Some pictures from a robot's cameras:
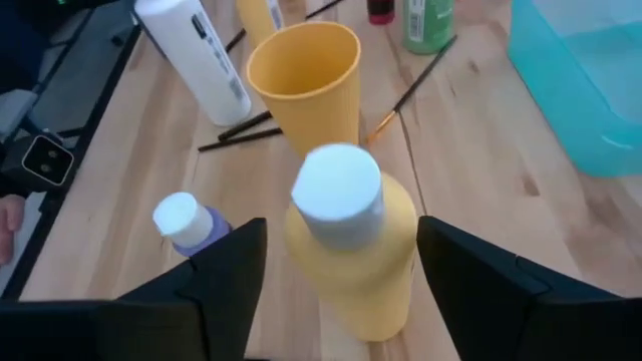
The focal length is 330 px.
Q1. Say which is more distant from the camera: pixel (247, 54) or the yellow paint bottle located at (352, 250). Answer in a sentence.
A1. Of pixel (247, 54) and the yellow paint bottle located at (352, 250), the one farther from the camera is pixel (247, 54).

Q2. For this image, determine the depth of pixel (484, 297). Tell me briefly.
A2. The distance from the camera to pixel (484, 297) is 7.3 cm.

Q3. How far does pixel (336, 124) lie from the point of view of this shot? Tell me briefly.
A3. Pixel (336, 124) is at a depth of 23.5 cm.

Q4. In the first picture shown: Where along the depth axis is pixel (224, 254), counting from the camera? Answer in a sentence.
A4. From where the picture was taken, pixel (224, 254) is about 7.6 cm away.

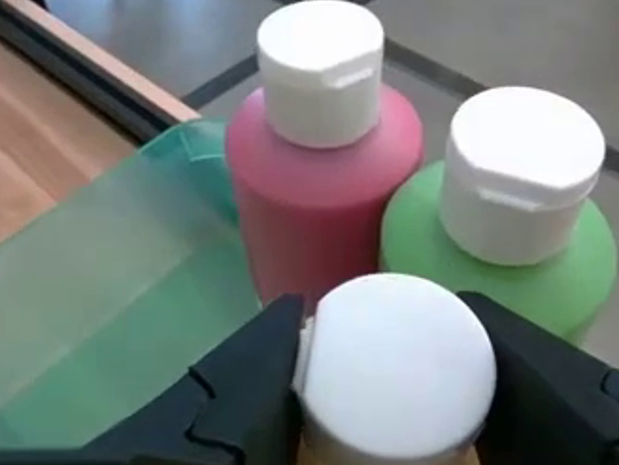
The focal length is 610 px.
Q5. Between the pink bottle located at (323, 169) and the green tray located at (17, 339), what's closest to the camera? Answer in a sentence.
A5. In this photo, of the pink bottle located at (323, 169) and the green tray located at (17, 339), the one closer to the camera is the pink bottle.

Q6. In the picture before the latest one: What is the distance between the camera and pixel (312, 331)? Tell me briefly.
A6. The z-distance from the camera to pixel (312, 331) is 22.5 cm.

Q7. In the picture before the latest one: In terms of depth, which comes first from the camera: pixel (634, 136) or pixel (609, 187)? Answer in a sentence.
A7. The nearer to the camera, of pixel (634, 136) and pixel (609, 187), is pixel (634, 136).

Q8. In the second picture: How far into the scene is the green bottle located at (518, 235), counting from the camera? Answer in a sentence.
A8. From where the picture was taken, the green bottle located at (518, 235) is about 10.6 cm away.

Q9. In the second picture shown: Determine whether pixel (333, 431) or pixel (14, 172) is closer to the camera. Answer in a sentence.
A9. From the camera's viewpoint, the closer of pixel (333, 431) and pixel (14, 172) is pixel (333, 431).

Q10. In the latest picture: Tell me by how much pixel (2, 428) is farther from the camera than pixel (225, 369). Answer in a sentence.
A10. Along the optical axis, pixel (2, 428) is offset behind pixel (225, 369) by 17.2 cm.

